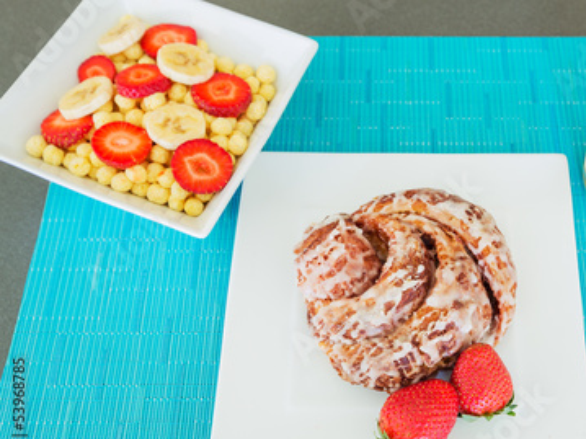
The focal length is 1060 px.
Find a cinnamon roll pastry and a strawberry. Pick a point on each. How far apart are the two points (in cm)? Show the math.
Cinnamon roll pastry: at (405, 286), depth ~ 53.7 cm
Strawberry: at (418, 418), depth ~ 51.6 cm
Gap across the image ~ 6.4 cm
Depth gap = 53.7 - 51.6 = 2.1 cm
Straight-line distance = sqrt(gap across the image**2 + depth gap**2) = sqrt(6.4**2 + 2.1**2) = 6.7 cm
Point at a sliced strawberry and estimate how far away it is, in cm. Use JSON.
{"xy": [201, 165], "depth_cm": 57.7}
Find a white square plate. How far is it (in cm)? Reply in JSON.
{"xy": [341, 415], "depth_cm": 54.7}
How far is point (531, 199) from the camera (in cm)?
60.8
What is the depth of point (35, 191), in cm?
66.3
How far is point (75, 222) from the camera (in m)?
0.621
